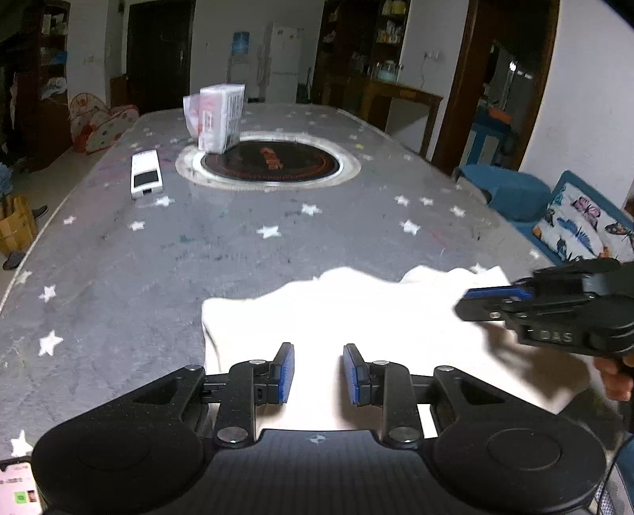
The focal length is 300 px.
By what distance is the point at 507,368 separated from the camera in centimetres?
17.6

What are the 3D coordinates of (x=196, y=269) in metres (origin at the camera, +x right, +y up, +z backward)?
(-0.106, 0.008, -0.239)

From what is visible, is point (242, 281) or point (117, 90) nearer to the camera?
point (242, 281)

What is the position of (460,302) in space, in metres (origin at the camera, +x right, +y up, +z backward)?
(0.107, -0.019, -0.206)

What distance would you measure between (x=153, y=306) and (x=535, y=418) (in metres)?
0.24

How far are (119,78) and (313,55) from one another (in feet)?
9.74

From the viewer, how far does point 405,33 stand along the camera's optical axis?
2.14m

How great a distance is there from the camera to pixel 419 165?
1.819 feet

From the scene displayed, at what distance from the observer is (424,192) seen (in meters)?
0.44

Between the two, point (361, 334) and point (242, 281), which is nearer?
point (361, 334)

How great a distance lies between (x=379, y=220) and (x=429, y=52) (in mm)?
2762

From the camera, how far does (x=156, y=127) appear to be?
615 mm

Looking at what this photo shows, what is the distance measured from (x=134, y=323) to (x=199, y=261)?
8.4 centimetres

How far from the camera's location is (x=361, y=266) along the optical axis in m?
0.27

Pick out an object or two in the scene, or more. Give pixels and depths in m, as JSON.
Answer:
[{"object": "white garment", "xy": [357, 317], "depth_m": 0.200}, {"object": "white remote control", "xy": [146, 179], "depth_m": 0.338}, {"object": "round inset cooktop", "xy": [274, 161], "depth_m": 0.466}, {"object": "star-printed grey table", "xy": [178, 254], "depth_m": 0.252}, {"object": "plastic-wrapped tissue pack", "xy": [220, 117], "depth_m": 0.429}]

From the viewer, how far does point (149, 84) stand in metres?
3.15

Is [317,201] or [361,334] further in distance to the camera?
[317,201]

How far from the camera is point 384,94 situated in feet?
6.26
